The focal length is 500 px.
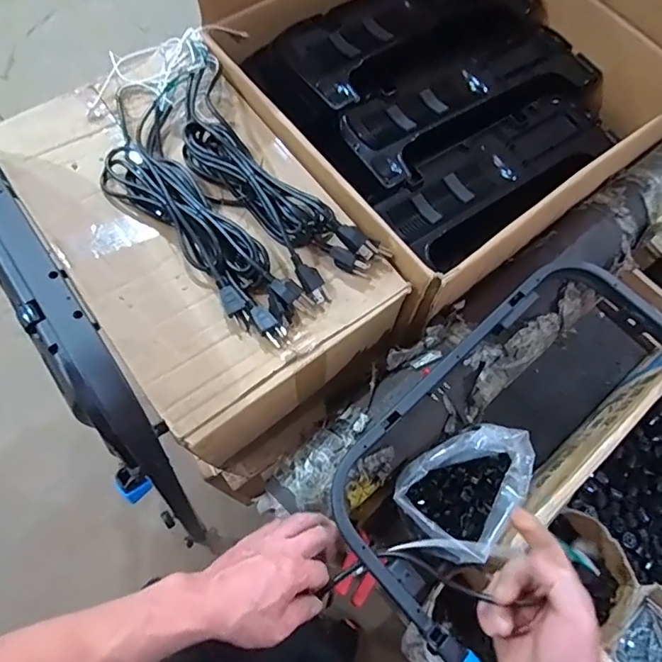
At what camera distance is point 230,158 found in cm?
67.8

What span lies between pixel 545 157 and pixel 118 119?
0.68 meters

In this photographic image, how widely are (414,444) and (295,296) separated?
0.24 metres

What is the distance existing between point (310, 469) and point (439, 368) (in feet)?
0.65

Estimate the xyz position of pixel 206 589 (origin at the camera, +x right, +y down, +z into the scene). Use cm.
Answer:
(-11.6, 24.1, 46.6)

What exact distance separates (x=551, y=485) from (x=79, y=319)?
1.903ft

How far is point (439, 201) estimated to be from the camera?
31.17 inches

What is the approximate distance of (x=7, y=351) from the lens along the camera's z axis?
1519mm

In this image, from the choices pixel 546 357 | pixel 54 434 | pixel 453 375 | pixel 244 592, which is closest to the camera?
pixel 244 592

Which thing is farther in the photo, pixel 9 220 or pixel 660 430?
pixel 660 430

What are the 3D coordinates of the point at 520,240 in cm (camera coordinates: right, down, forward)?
(27.7, -13.2, 73.2)

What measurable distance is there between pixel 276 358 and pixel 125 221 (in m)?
0.28

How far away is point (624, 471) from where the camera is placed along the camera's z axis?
776 millimetres

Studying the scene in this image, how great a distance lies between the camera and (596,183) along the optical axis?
776 mm

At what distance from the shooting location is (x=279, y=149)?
724 mm

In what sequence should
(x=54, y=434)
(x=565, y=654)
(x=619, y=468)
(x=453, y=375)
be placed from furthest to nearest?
(x=54, y=434) > (x=619, y=468) > (x=453, y=375) > (x=565, y=654)

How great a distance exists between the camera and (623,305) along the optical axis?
676 mm

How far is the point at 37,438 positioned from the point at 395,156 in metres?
1.38

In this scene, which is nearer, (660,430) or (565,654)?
(565,654)

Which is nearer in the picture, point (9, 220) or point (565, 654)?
point (565, 654)

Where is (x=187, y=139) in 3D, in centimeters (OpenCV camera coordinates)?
(-19.8, -26.4, 69.1)

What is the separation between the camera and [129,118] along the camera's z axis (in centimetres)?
73.6

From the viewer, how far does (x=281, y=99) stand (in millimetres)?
744
